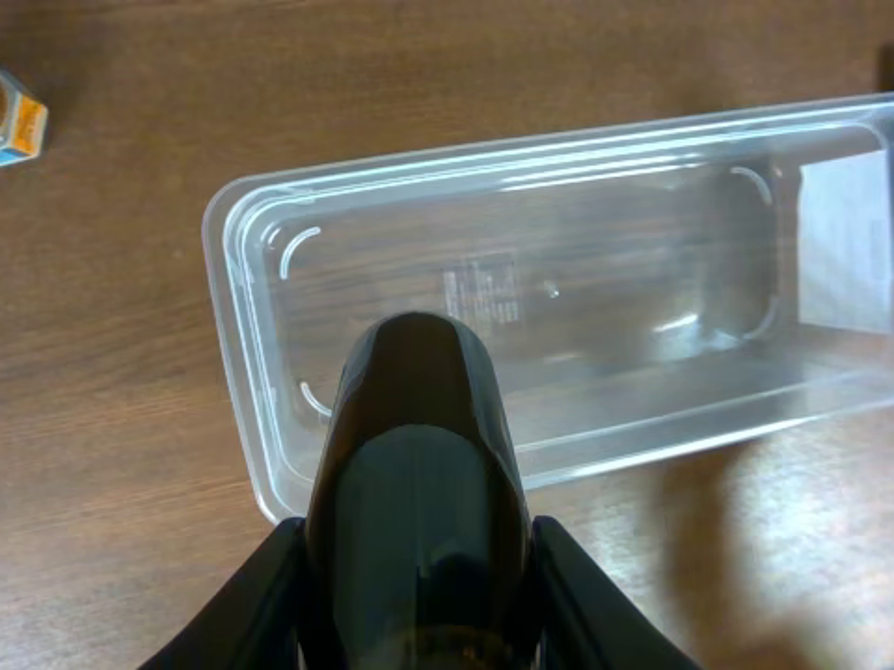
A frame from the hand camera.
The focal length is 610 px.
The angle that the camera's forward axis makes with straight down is 14 degrees.
